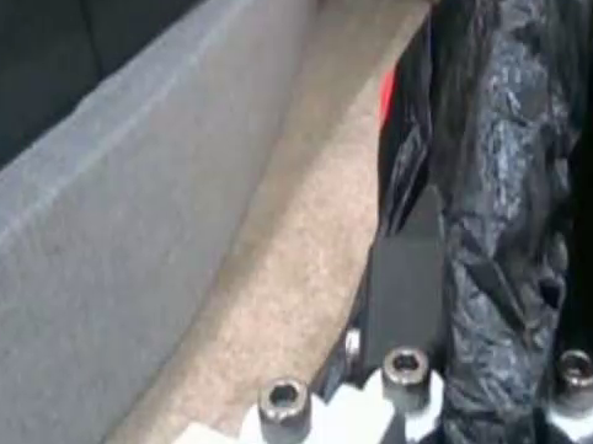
- the surface at (53,14) depth: 41.7 cm
- camera-nearest of the surface at (319,310) and the crinkled black bag at (502,182): the crinkled black bag at (502,182)
- the surface at (495,217) depth (from camera): 9.3 cm
- point-to-point distance the crinkled black bag at (502,182)–the surface at (53,14): 38.4 cm
- the surface at (278,89) or the surface at (522,92) in front: the surface at (522,92)
